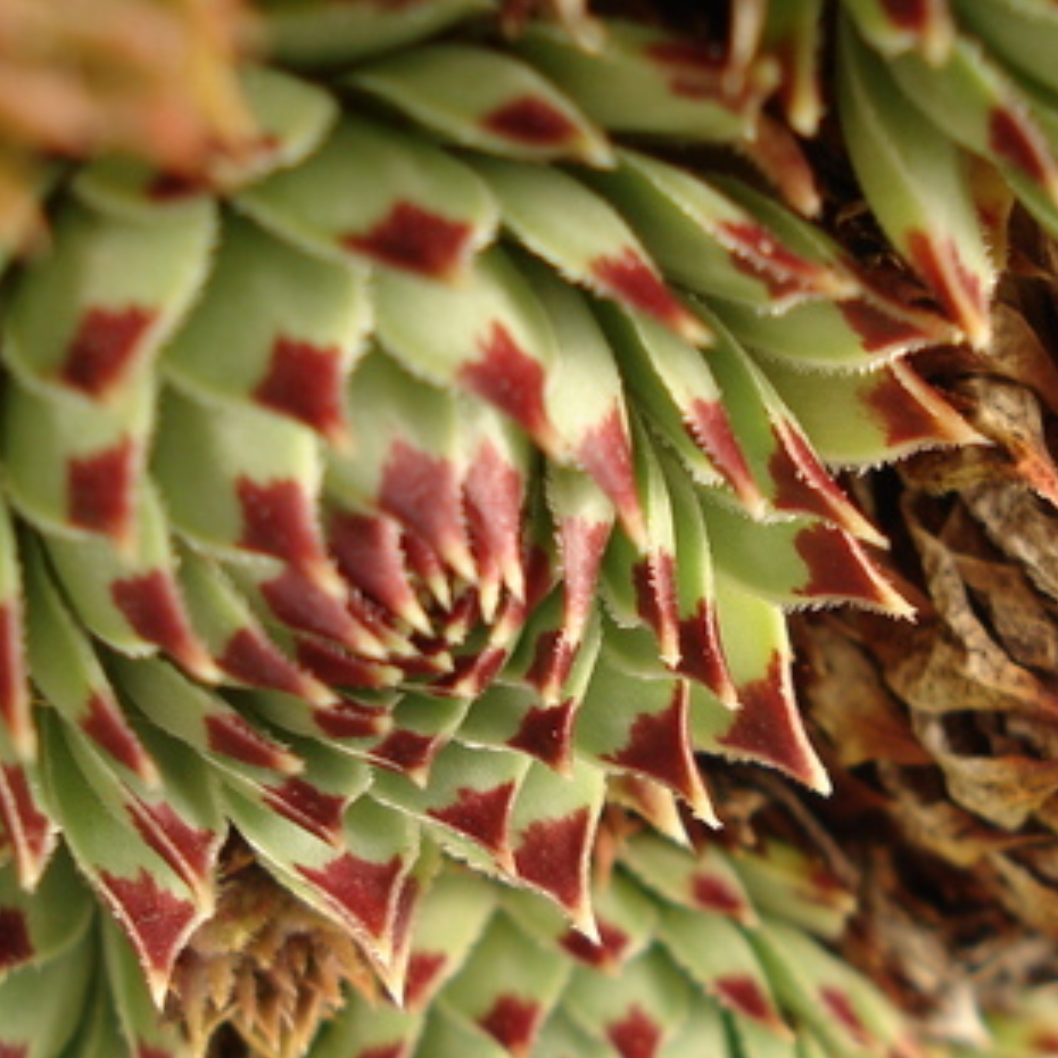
- camera to the succulent rosette at pixel column 349, row 479 distance pls
(in inches) Leave out the unit.
= 5.6
- What depth does the camera see the leaf with red tip at pixel column 919, row 189 at in inches? Leave out the unit.
= 5.7
